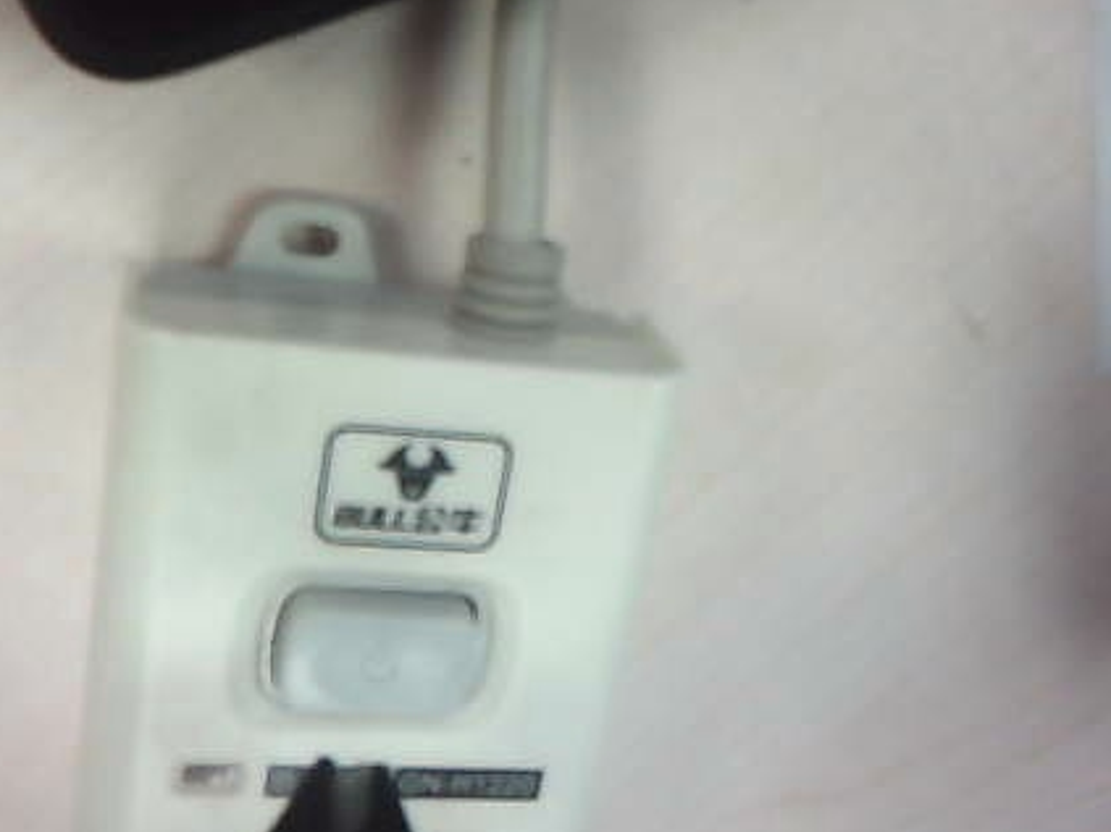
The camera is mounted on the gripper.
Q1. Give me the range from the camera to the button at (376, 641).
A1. 0.121 metres

